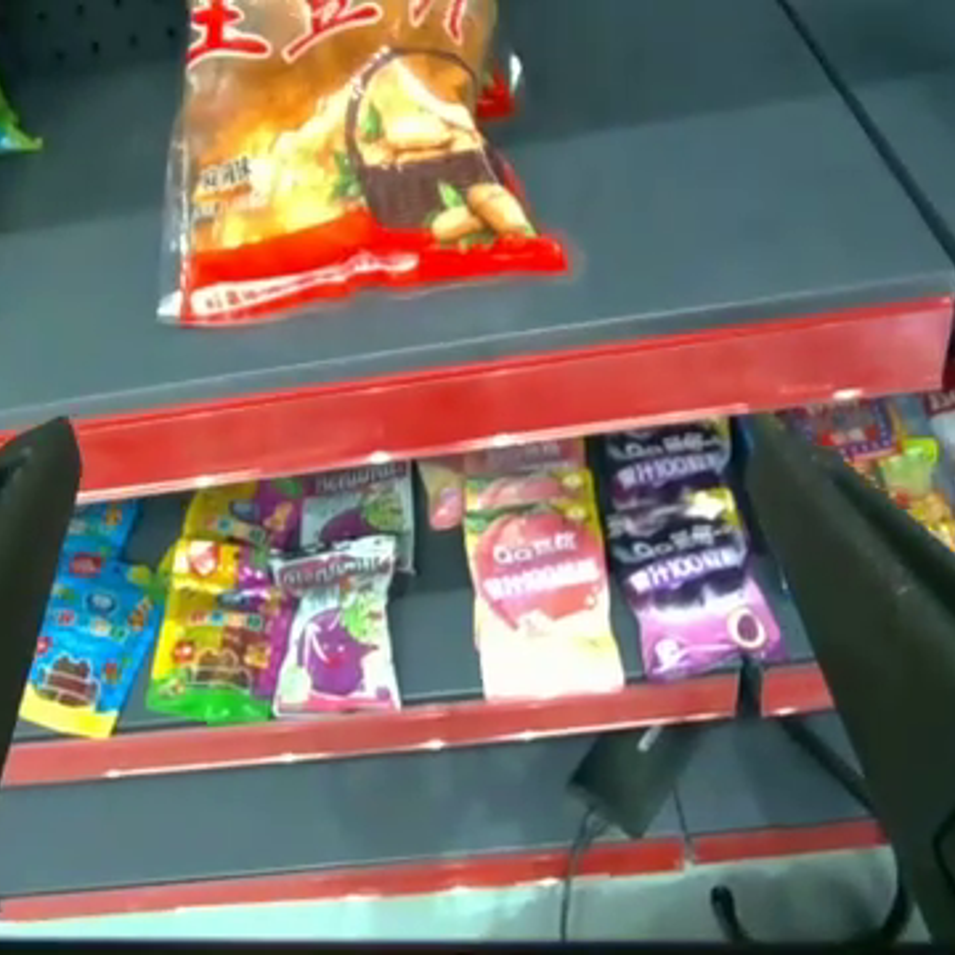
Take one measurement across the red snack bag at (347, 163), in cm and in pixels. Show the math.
Actual size ≈ 15.3 cm
Endpoints: (171, 163), (505, 163)
Apparent size = 505 − 171 = 334 px
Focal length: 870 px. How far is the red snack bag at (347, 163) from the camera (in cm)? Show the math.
Distance = focal length × actual size ÷ apparent size = 870 × 15.3 ÷ 334 = 39.9 cm
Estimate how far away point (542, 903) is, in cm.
101.9
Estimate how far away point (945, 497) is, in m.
0.712
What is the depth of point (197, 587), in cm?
77.9
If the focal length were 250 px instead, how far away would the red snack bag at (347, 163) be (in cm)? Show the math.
Distance = focal length × actual size ÷ apparent size = 250 × 15.3 ÷ 334 = 11.5 cm
